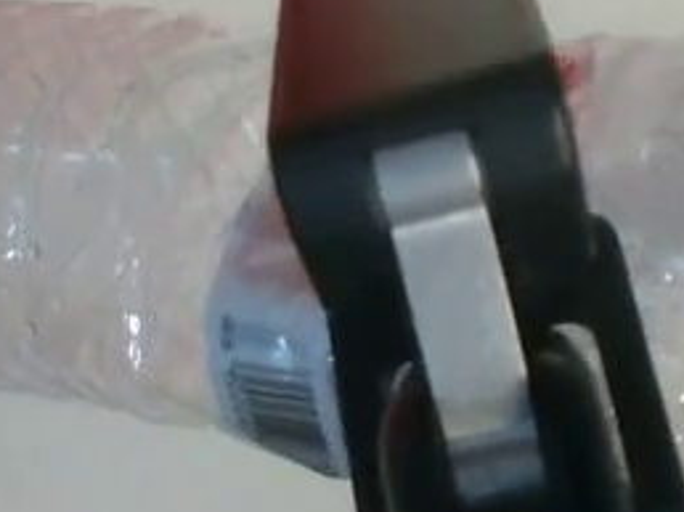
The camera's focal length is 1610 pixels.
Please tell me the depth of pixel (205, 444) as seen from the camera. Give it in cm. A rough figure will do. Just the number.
64
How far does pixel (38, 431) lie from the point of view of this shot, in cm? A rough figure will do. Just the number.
59
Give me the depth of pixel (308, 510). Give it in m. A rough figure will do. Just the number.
0.70
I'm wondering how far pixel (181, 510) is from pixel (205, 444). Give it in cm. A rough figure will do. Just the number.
4
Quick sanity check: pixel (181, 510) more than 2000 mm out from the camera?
No
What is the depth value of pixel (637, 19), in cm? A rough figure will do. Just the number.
60
